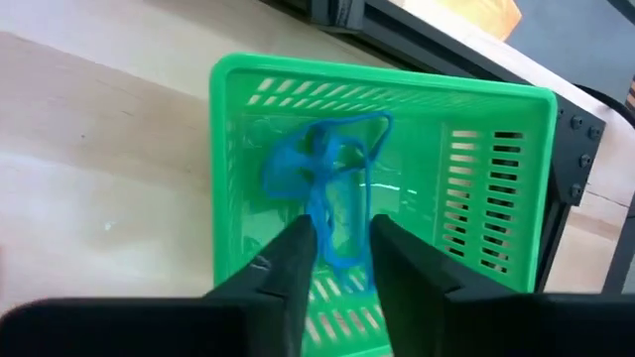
required lateral move for the green basket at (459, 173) = right
axial distance tip to the green basket (millimeters) = 83
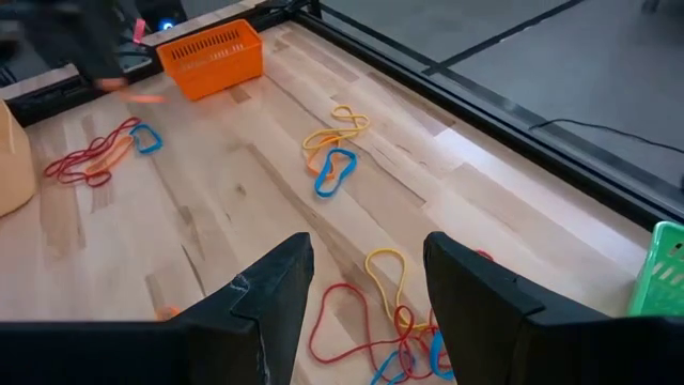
required lateral move for the basket at (658, 289) = right
axial distance tip to the basket at (658, 289) (millimeters) = 133
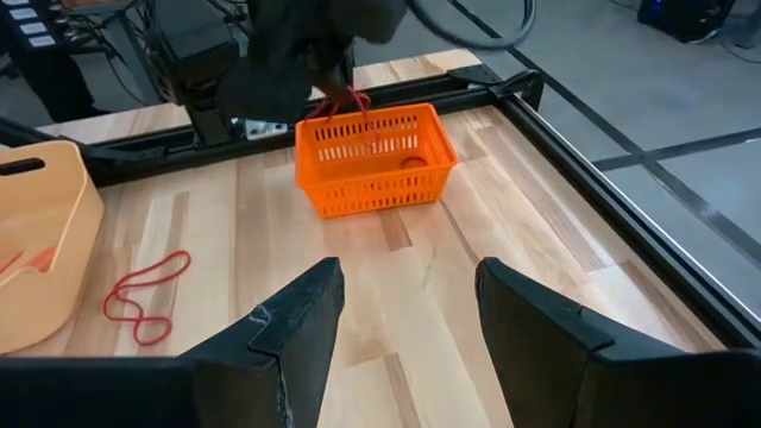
required lateral move for the orange basket at (376, 156) = left
axial distance tip to the orange basket at (376, 156) (millimeters) = 356
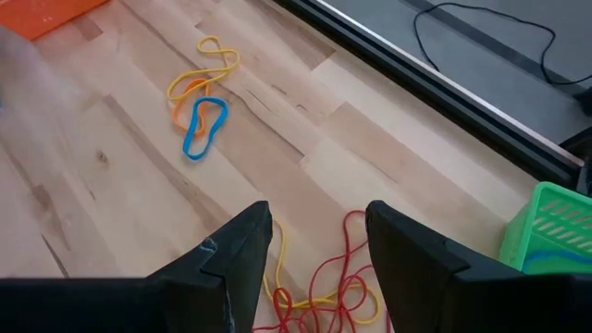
required lateral move for the green basket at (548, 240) = right
axial distance tip to the green basket (millimeters) = 109
